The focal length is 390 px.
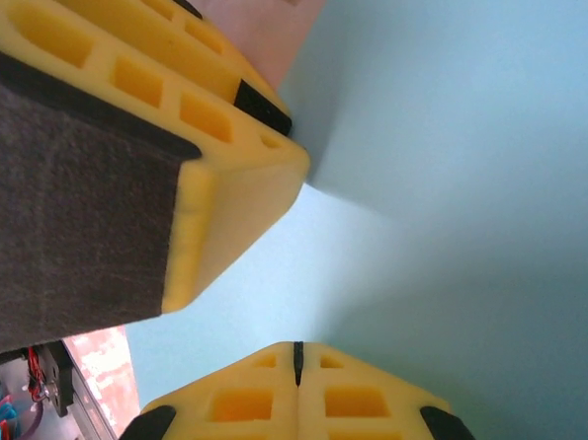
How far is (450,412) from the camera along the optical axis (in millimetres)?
62

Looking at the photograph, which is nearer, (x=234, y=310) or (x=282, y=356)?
(x=282, y=356)

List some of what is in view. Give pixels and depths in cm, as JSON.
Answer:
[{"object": "paper", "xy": [456, 124], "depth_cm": 6.8}]

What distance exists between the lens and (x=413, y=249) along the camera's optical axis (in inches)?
3.10

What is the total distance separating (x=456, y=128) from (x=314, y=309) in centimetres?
5.7

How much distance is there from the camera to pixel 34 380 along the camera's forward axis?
0.369 m

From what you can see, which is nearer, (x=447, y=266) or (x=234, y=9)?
(x=447, y=266)

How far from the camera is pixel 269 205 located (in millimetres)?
78

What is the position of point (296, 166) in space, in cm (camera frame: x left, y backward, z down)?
(-0.1, -7.9, -1.1)

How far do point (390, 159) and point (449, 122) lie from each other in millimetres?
14

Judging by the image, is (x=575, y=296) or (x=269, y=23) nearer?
(x=575, y=296)

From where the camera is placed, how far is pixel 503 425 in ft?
0.237

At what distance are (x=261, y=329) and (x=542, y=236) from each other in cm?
8.3

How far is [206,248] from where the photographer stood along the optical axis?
0.063 metres

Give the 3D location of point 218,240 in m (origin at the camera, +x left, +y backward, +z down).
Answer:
(0.013, -0.066, 0.003)

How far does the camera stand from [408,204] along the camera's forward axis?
0.255 feet

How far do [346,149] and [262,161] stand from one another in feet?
0.086

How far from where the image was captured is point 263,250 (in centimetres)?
11.3
